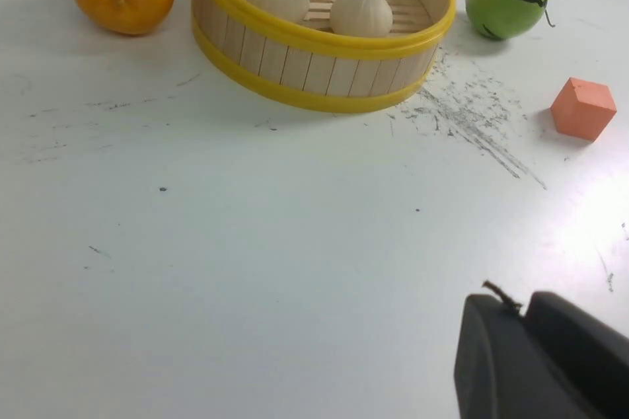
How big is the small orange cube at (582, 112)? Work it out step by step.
Physical span ≈ 4.7 cm
Edges: (576, 136), (590, 82)
Apparent span = √((590 − 576)² + (136 − 82)²) = 56 px
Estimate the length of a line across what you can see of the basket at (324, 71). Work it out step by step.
Physical span ≈ 20.9 cm
Edges: (192, 28), (448, 28)
Apparent span = 448 − 192 = 256 px
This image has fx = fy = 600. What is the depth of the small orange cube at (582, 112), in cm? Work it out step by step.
Depth = focal length × physical span / apparent span = 600 × 4.7 / 56 = 50.4 cm
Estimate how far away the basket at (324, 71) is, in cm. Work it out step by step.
Depth = focal length × physical span / apparent span = 600 × 20.9 / 256 = 49.0 cm
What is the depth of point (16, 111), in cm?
41.3
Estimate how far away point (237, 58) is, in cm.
46.9
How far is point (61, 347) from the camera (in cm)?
30.7
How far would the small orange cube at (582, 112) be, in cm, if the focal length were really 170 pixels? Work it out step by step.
Depth = focal length × physical span / apparent span = 170 × 4.7 / 56 = 14.3 cm
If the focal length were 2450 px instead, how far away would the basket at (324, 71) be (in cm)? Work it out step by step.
Depth = focal length × physical span / apparent span = 2450 × 20.9 / 256 = 200.0 cm
